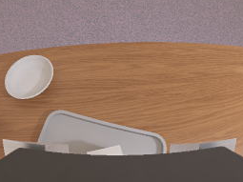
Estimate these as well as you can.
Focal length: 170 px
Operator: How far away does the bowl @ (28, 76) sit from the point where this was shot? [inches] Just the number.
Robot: 11.5
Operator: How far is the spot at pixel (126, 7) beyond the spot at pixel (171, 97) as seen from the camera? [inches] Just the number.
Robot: 48.8
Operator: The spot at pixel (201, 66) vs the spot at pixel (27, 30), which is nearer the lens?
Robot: spot at pixel (201, 66)
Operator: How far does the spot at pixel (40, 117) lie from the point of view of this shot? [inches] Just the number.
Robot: 10.3
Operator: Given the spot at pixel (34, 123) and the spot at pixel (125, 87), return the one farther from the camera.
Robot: spot at pixel (125, 87)
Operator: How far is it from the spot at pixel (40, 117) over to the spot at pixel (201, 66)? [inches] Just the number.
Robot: 14.6
